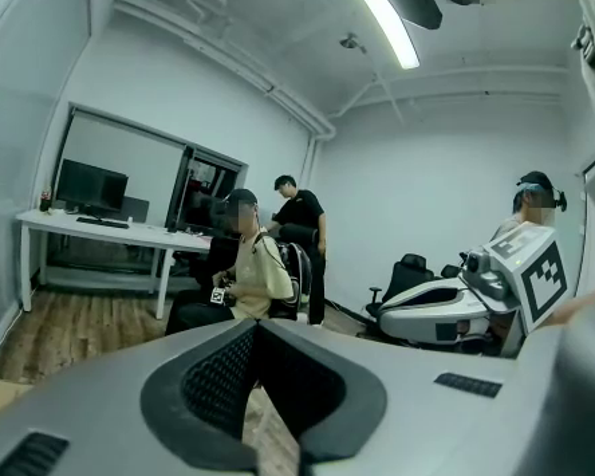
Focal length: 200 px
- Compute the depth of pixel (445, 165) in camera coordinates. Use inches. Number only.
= 96.0
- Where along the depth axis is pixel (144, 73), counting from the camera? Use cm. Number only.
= 133.6
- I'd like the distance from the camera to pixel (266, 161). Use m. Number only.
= 2.859
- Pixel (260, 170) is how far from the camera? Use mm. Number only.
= 2827
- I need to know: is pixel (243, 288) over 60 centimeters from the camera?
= Yes.
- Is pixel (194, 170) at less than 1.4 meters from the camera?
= No.
